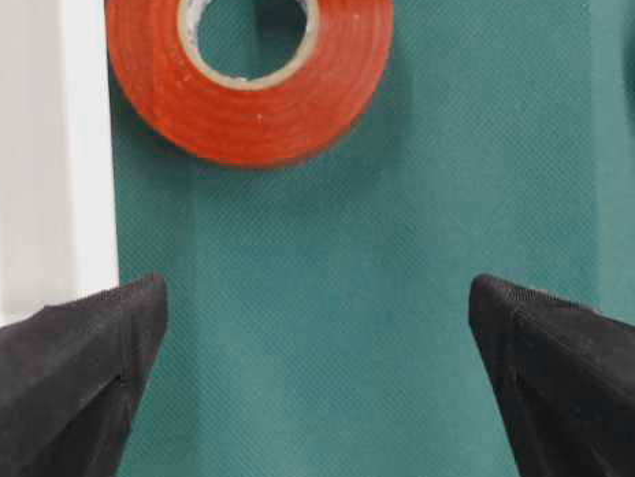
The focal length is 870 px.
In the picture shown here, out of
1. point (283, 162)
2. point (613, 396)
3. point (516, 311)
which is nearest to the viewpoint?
point (613, 396)

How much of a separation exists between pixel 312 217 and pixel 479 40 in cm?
6.8

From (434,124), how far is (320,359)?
0.238 ft

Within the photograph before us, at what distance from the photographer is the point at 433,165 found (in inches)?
9.57

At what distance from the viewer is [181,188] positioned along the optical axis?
0.242 meters

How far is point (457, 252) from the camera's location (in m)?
0.242

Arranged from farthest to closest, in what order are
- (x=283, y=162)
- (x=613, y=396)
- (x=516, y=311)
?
1. (x=283, y=162)
2. (x=516, y=311)
3. (x=613, y=396)

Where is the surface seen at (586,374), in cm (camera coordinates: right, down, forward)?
(3.4, 1.7, 11.0)

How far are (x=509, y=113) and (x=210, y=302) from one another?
98 mm

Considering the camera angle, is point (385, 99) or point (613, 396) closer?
point (613, 396)

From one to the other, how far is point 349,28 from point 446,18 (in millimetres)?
35

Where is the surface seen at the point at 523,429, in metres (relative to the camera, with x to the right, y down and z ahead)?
(0.033, 0.030, 0.138)

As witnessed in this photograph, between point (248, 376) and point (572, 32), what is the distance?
5.16 inches

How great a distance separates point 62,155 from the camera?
0.198m

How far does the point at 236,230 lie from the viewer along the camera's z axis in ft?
0.792

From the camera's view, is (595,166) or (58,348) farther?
(595,166)

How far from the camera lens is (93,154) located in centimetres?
19.8

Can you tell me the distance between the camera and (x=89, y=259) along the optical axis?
0.644 feet

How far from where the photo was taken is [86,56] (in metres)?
0.198

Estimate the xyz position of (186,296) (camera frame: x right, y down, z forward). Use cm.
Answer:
(-3.6, 1.6, 24.0)

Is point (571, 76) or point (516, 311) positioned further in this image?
point (571, 76)

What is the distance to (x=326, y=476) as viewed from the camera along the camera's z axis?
0.239m
